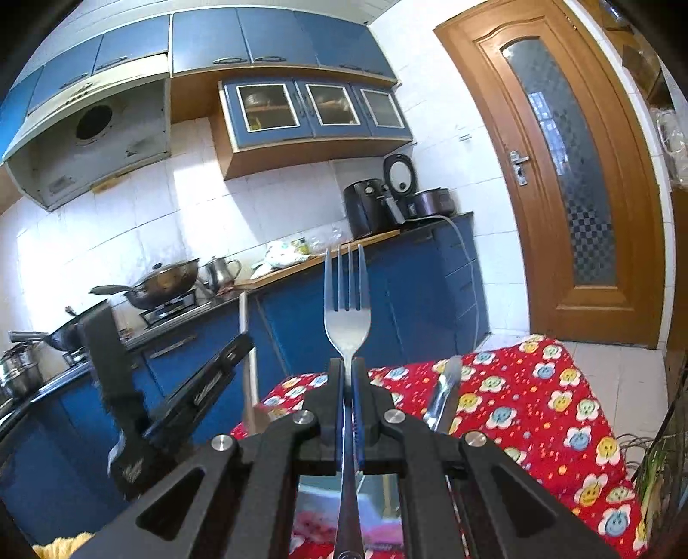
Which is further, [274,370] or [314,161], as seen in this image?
[314,161]

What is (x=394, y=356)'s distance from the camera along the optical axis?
1039 millimetres

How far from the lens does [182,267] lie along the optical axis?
0.747m

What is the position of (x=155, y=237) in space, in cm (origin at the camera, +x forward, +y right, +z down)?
(94.8, -85.9, -28.0)

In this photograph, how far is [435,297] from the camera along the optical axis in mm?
1176

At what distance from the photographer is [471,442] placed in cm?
6.5

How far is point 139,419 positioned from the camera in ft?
0.344

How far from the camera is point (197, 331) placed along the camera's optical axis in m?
0.640

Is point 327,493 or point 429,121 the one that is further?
point 429,121

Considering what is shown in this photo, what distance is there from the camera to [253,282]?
0.705 meters

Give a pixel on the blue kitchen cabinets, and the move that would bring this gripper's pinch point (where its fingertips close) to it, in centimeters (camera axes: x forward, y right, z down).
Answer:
(430, 293), offset (102.5, 38.7, -6.3)

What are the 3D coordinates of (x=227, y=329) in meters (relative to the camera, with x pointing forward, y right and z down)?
(0.688, -0.331, 0.087)

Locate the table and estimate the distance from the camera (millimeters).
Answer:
(538, 400), 256 millimeters

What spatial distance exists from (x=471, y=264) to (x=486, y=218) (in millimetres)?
280

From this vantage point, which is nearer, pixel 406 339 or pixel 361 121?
pixel 406 339

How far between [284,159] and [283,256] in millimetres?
636

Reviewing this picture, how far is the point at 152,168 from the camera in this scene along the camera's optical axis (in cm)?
90.0

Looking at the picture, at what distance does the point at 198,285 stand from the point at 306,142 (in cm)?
80.3

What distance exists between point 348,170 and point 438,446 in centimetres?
163.4

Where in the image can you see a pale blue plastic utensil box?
[379, 495]
